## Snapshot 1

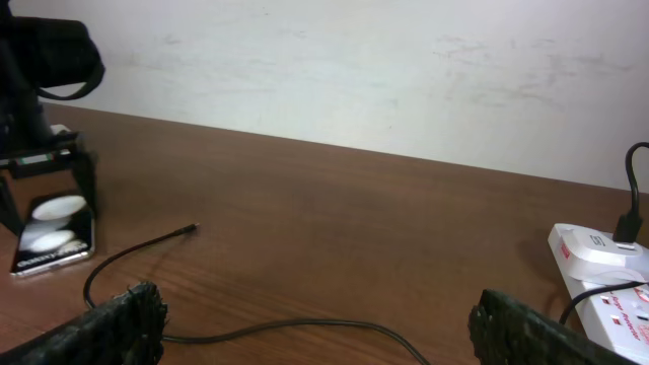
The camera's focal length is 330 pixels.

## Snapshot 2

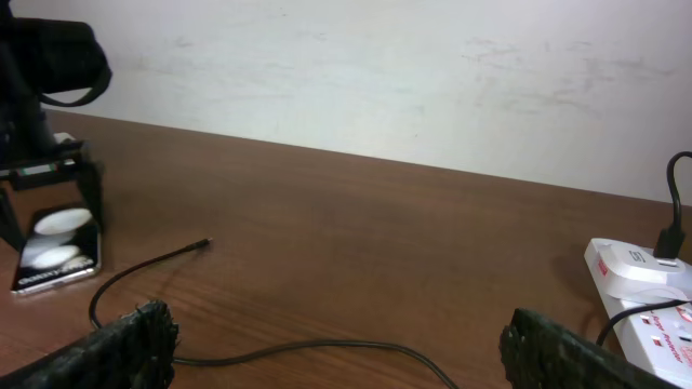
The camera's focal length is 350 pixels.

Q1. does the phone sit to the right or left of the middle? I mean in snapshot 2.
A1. left

